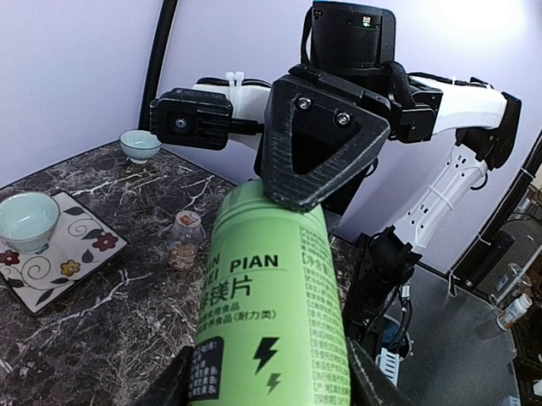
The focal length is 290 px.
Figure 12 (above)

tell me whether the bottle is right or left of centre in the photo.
left

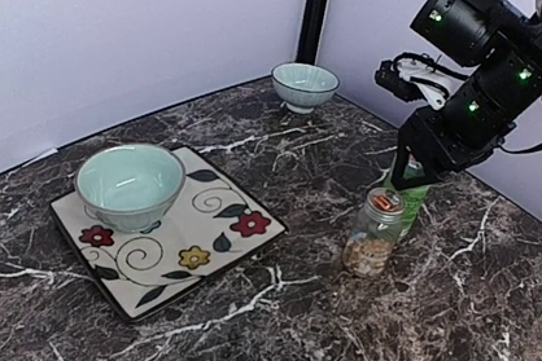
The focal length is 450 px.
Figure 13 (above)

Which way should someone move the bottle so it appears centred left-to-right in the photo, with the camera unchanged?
left

